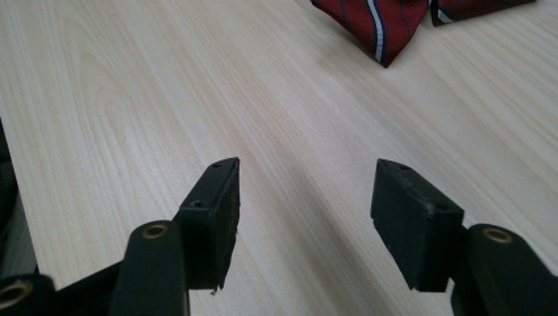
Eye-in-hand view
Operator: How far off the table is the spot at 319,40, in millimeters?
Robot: around 0 mm
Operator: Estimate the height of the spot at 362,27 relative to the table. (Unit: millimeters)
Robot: around 19 mm
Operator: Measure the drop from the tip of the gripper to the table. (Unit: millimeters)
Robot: around 45 mm
